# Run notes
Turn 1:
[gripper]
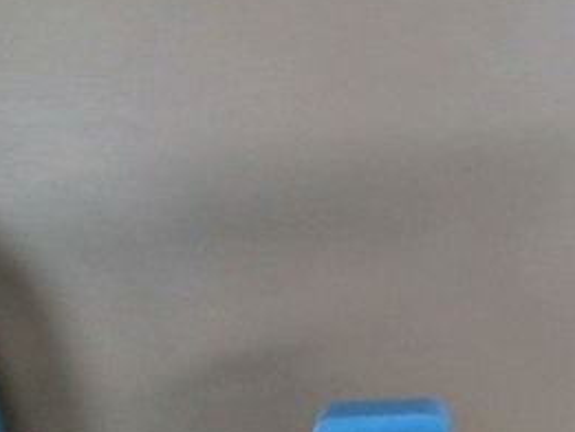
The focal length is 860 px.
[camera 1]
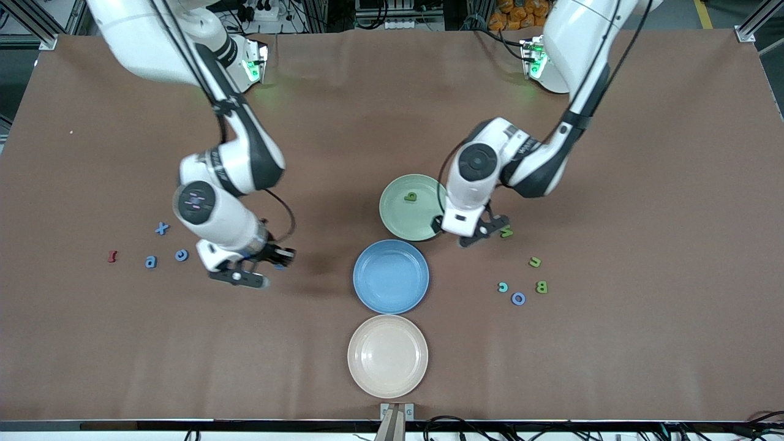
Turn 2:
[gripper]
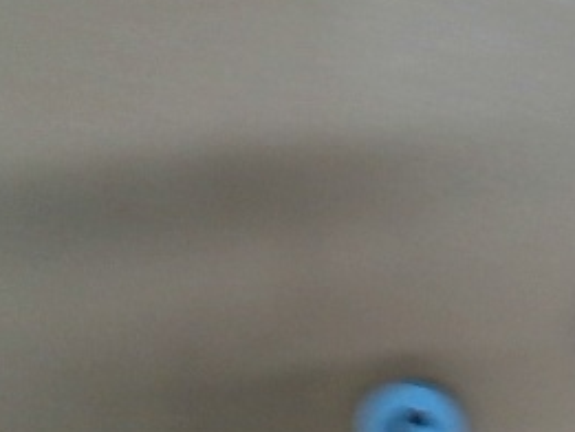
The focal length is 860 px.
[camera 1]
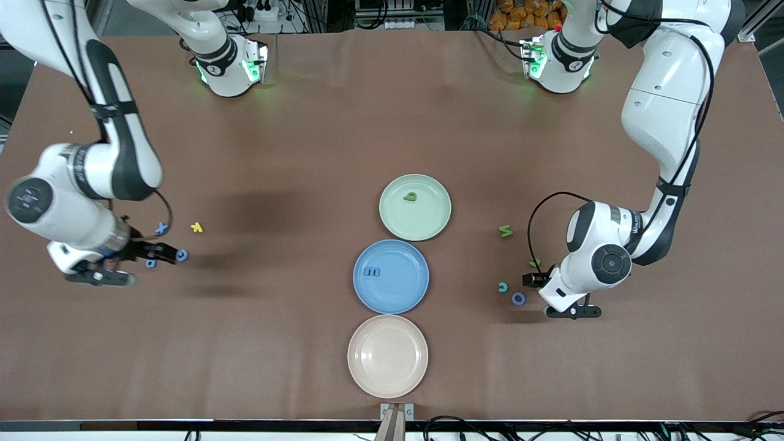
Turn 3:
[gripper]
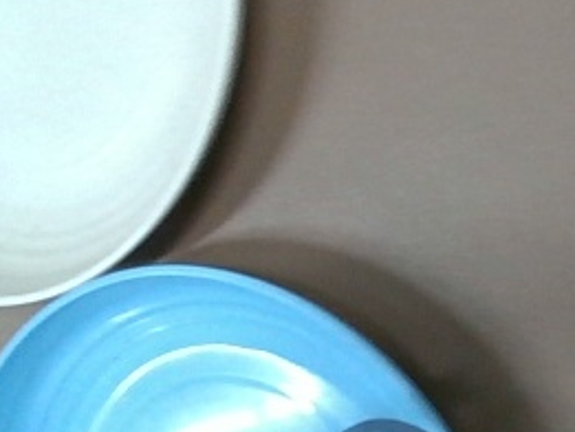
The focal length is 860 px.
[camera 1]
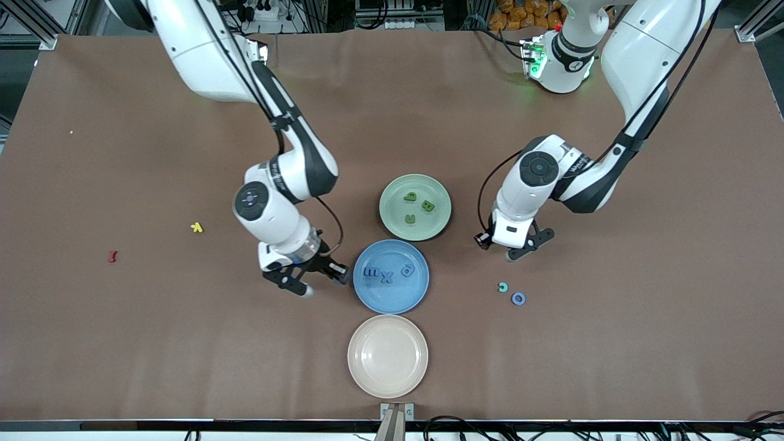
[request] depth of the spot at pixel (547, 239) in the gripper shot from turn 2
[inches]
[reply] around 11.3 inches
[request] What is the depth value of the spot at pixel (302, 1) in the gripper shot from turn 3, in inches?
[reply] around 10.2 inches
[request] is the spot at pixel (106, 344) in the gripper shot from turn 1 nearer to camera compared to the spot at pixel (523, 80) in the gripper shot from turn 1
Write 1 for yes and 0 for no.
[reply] 0
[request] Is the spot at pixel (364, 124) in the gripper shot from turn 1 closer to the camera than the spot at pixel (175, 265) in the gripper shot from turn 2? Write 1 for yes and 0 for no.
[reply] 1
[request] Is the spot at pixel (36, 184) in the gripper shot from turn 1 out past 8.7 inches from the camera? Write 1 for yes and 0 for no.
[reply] 1
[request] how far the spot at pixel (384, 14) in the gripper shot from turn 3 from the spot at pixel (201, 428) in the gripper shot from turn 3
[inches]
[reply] around 5.7 inches
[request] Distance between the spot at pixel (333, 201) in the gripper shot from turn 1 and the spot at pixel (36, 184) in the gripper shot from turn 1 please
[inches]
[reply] around 3.9 inches
